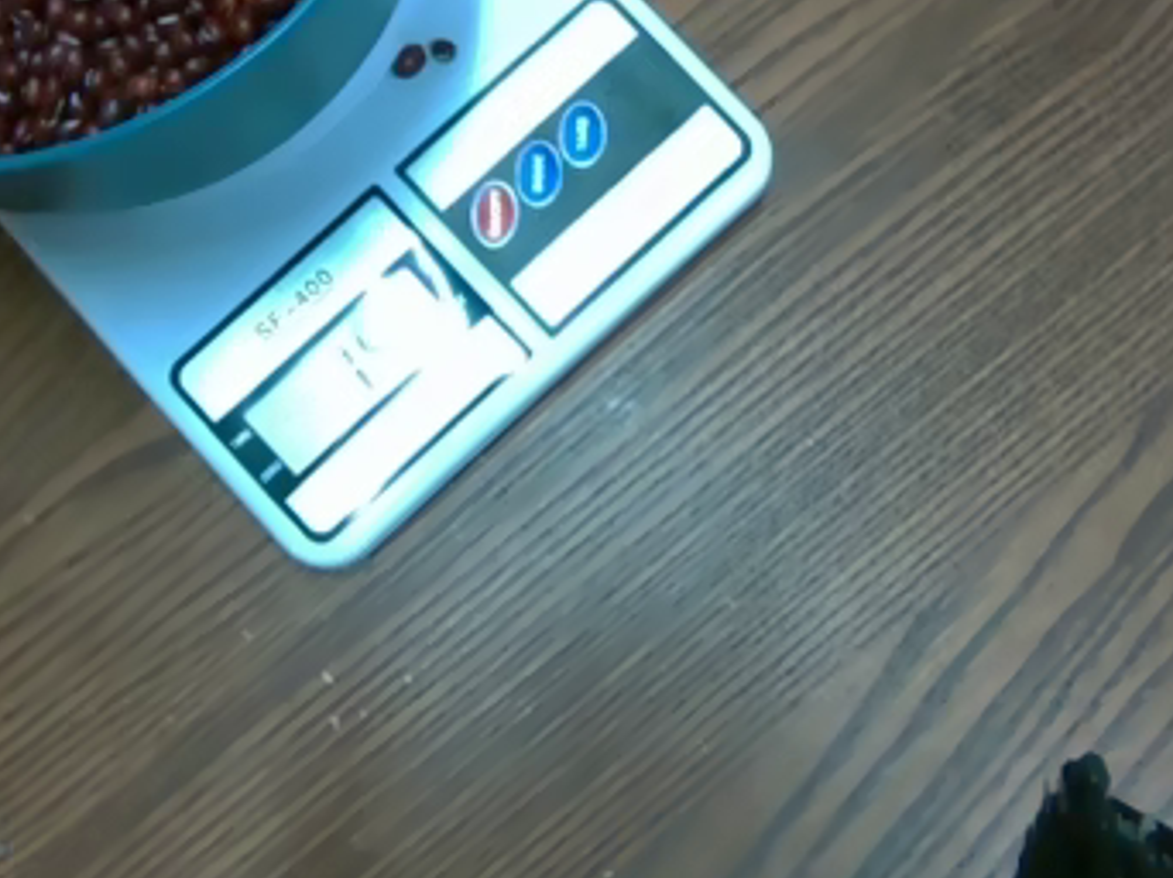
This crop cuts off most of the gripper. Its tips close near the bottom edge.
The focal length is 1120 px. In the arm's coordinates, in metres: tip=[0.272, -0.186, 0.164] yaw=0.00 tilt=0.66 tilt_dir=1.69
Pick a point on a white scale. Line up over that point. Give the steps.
White scale: at (351, 303)
Where the gripper would land: (574, 733)
Gap right in the image ≈ -0.052 m
Gap up in the image ≈ 0.099 m
Image right, in the arm's axes = (cos(yaw), sin(yaw)) = (cos(0.00), sin(0.00)) = (1.000, 0.000)
Image up, in the arm's axes = (-sin(yaw), cos(yaw)) = (0.000, 1.000)
Move = gap right × image right + gap up × image up = -0.052 × (1.000, 0.000) + 0.099 × (0.000, 1.000) = (-0.052, 0.099) m
Goal = tip + move = (0.272, -0.186) + (-0.052, 0.099) = (0.220, -0.087) m
Distance to move = √((-0.052)² + 0.099²) = 0.112 m
Lined up to begin with (within 0.02 m)? 0.112 ≥ 0.02, so no
